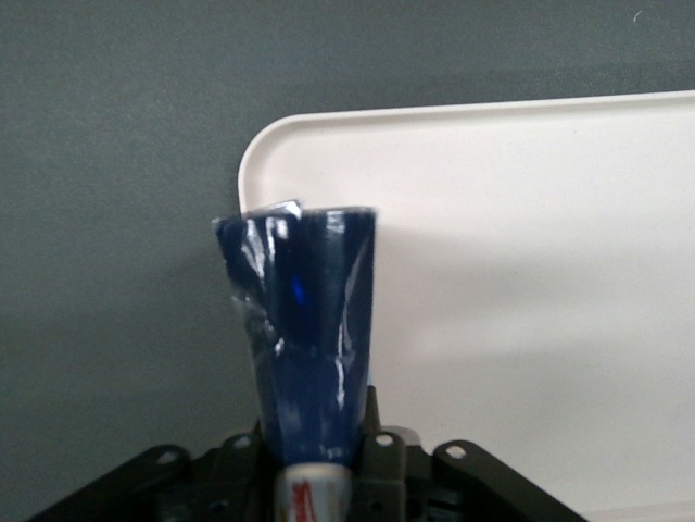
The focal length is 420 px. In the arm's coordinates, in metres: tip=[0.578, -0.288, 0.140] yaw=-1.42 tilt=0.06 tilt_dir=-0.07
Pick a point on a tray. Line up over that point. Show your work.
Tray: at (521, 273)
Going straight down, the gripper lands at: (319, 401)
Offset right in the picture ≈ 0.100 m
Offset up in the picture ≈ 0.041 m
Picture right, in the arm's axes = (cos(yaw), sin(yaw)) = (cos(-1.42), sin(-1.42)) = (0.150, -0.989)
Picture up, in the arm's axes = (-sin(yaw), cos(yaw)) = (0.989, 0.150)
Move = offset right * picture right + offset up * picture up = 0.100 * (0.150, -0.989) + 0.041 * (0.989, 0.150) = (0.056, -0.093) m
Goal = tip + move = (0.578, -0.288) + (0.056, -0.093) = (0.634, -0.381) m
Distance to move = sqrt(0.056^2 + (-0.093)^2) = 0.109 m
Already lined up (within 0.02 m)? 0.109 >= 0.02, so no
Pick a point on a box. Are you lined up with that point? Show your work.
Box: at (310, 326)
Going straight down, the gripper lands at: (319, 401)
Offset right in the picture ≈ 0.001 m
Offset up in the picture ≈ 0.040 m
Picture right, in the arm's axes = (cos(yaw), sin(yaw)) = (cos(-1.42), sin(-1.42)) = (0.150, -0.989)
Picture up, in the arm's axes = (-sin(yaw), cos(yaw)) = (0.989, 0.150)
Move = offset right * picture right + offset up * picture up = 0.001 * (0.150, -0.989) + 0.040 * (0.989, 0.150) = (0.040, 0.005) m
Goal = tip + move = (0.578, -0.288) + (0.040, 0.005) = (0.618, -0.283) m
Distance to move = sqrt(0.040^2 + 0.005^2) = 0.040 m
Lined up (within 0.02 m)? 0.040 >= 0.02, so no
